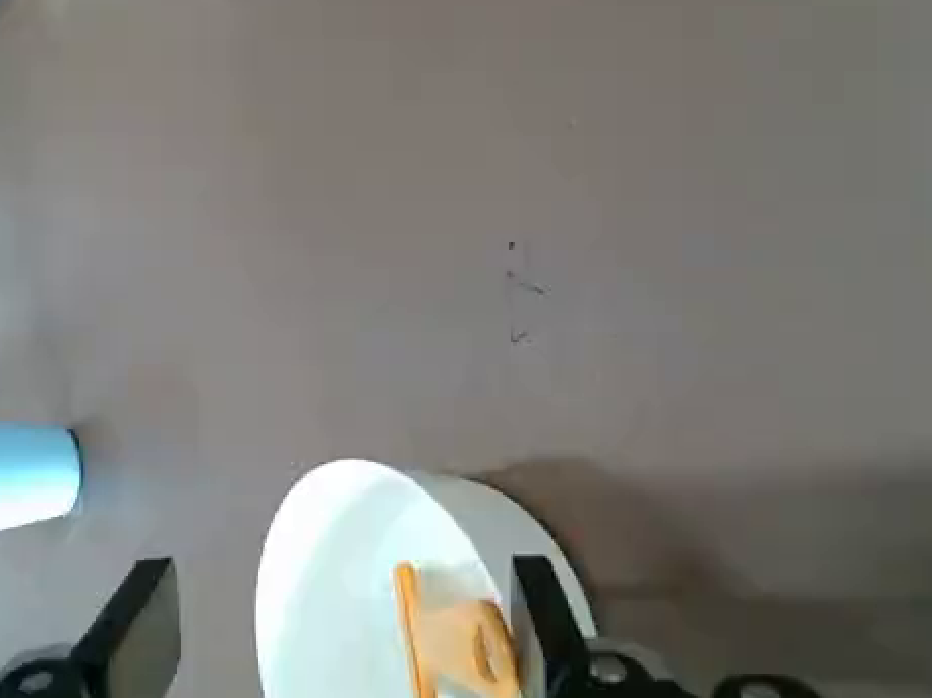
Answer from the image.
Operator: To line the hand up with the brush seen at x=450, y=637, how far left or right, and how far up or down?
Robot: 2.5cm to the right / 5.1cm down
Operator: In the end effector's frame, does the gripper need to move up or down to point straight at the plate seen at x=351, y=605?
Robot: down
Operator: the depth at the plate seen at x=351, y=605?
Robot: approx. 26.9cm
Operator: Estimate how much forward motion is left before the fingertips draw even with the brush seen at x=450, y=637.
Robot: approx. 6.7cm
